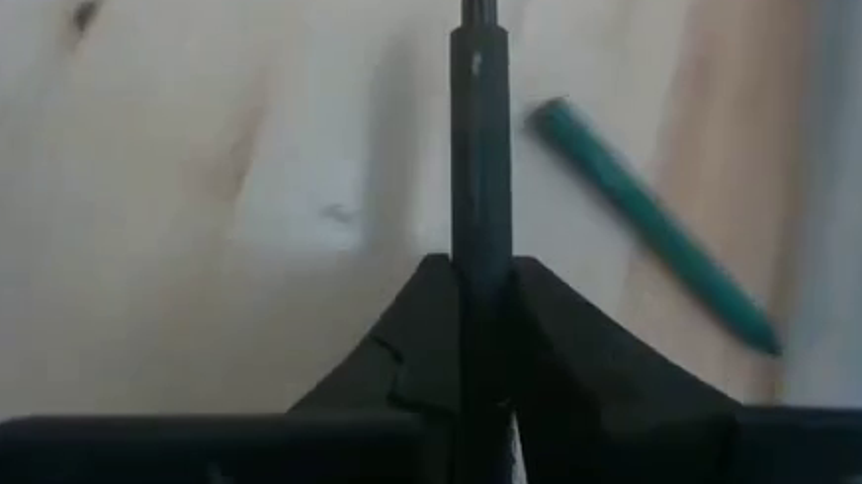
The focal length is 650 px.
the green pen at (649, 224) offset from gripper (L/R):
right: 4 cm
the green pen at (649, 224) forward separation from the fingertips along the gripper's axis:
3 cm
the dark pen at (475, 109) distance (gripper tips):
3 cm
